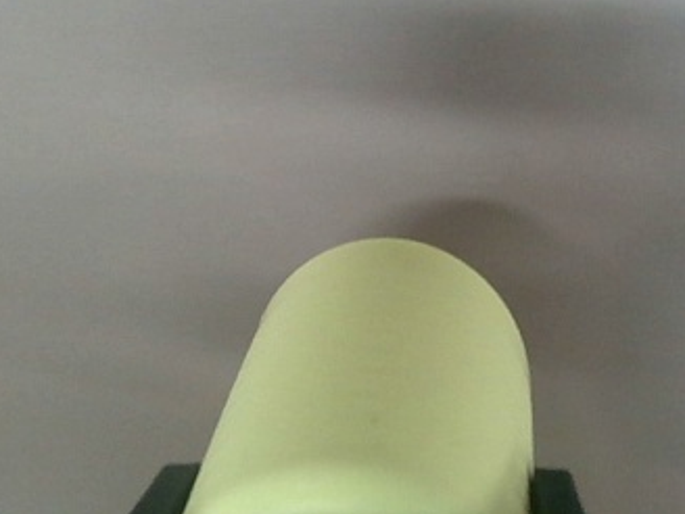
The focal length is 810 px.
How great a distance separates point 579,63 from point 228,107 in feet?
0.35

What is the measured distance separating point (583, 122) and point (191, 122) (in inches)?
4.78

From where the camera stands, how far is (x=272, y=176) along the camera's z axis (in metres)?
0.26

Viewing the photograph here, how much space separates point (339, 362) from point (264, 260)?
12.8 centimetres

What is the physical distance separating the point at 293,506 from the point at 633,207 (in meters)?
0.16

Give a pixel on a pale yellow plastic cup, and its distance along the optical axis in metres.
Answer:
(368, 494), 0.114 metres

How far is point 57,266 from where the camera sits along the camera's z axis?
286mm

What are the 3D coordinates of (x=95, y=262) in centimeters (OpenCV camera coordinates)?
(-8.2, 0.1, 28.2)

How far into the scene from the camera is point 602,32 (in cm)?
22.2

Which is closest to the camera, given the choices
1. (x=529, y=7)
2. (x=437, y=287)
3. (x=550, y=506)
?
(x=550, y=506)

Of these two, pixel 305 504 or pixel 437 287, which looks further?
pixel 437 287

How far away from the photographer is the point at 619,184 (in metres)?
0.23

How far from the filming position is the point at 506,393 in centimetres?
15.5

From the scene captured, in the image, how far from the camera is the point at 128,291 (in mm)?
283

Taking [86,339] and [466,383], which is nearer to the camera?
[466,383]

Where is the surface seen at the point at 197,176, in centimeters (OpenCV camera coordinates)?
(-4.6, -2.6, 26.4)

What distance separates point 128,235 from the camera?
0.906ft

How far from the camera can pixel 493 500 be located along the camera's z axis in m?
0.12
